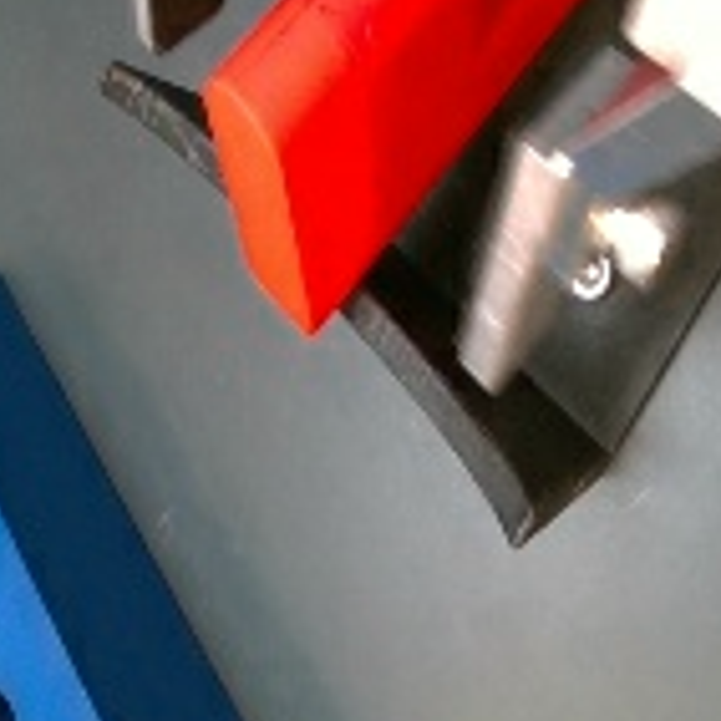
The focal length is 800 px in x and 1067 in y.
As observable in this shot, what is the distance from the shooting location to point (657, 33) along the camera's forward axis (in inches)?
3.93

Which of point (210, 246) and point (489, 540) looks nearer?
point (489, 540)

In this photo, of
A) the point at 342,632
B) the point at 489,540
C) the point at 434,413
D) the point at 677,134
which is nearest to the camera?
the point at 677,134

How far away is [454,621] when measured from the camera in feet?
0.73

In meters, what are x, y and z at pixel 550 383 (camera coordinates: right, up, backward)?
(0.046, -0.004, -0.203)

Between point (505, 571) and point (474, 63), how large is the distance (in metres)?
0.10

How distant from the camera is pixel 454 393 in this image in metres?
0.16

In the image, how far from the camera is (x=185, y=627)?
0.26 meters

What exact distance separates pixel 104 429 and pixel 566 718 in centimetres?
16.7

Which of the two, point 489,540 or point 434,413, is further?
point 489,540

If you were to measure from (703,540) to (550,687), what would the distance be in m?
0.05

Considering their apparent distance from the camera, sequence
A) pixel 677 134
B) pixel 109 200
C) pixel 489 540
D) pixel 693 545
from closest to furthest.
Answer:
pixel 677 134
pixel 693 545
pixel 489 540
pixel 109 200

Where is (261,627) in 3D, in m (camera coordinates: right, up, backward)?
(-0.031, -0.063, -0.250)

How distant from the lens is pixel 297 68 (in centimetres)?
12.5

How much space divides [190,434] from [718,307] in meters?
0.16

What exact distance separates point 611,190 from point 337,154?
4.7 centimetres

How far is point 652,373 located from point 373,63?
0.10 m

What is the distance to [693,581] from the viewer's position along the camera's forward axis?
19.6cm

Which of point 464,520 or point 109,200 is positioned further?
point 109,200

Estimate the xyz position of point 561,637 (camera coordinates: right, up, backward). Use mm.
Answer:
(50, -52, -210)

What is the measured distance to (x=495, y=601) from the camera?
0.712 ft

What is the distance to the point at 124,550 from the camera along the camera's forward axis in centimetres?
26.2

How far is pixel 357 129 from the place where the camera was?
136mm
